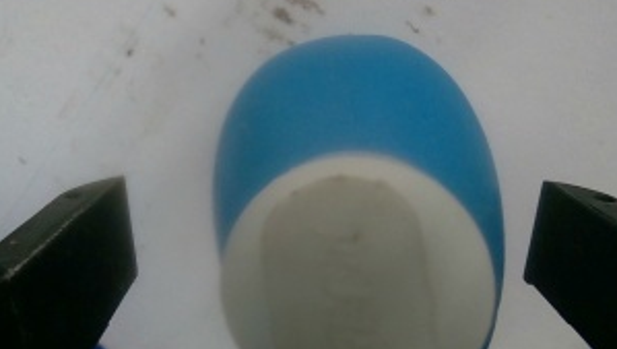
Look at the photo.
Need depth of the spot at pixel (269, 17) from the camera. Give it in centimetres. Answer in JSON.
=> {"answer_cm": 23.1}
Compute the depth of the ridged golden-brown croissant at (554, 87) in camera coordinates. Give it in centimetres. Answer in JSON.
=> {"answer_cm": null}
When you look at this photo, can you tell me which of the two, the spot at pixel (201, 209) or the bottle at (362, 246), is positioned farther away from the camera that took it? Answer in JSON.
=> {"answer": "spot at pixel (201, 209)"}
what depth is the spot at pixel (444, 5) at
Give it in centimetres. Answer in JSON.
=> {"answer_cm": 22.3}
